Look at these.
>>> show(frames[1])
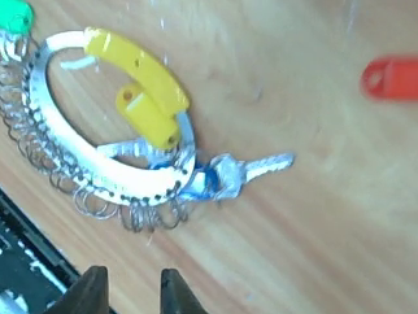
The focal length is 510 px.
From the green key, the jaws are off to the right as seen in the photo.
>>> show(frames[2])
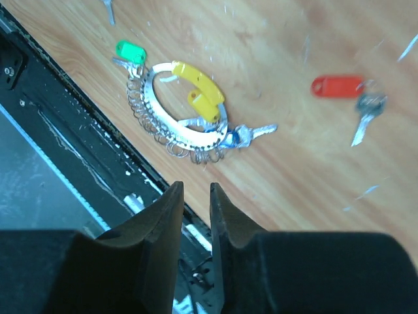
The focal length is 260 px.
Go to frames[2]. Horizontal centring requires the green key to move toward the right.
